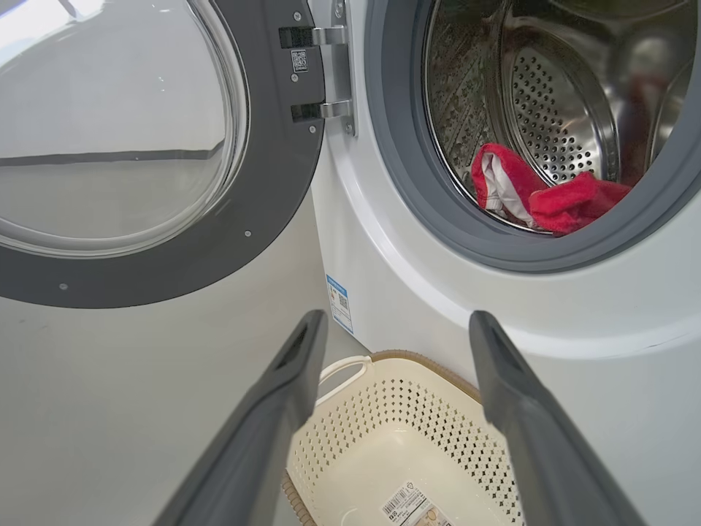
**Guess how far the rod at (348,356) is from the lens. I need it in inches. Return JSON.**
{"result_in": null}

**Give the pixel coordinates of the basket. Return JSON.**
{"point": [387, 357]}

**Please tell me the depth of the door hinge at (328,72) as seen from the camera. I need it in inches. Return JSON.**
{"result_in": 17.9}

